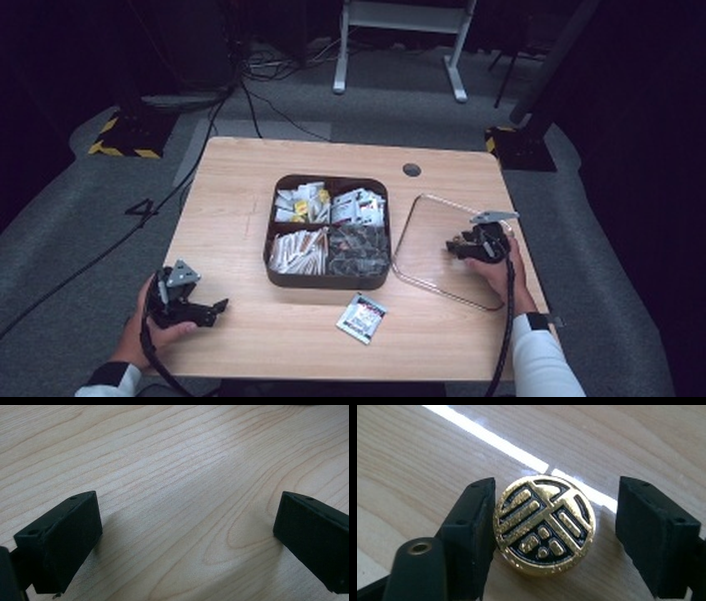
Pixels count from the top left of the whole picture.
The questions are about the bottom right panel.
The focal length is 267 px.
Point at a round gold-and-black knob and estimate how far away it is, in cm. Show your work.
Pixel: (544, 521)
Edge pixels: (544, 476), (544, 574)
Size in pixels = 574 - 476 = 98 px
Real size: about 3.2 cm
Depth = focal length * real size / size in pixels = 267 * 3.2 / 98 = 8.7 cm
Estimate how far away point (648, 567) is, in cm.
7.4
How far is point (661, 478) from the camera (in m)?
0.12
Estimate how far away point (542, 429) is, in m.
0.14
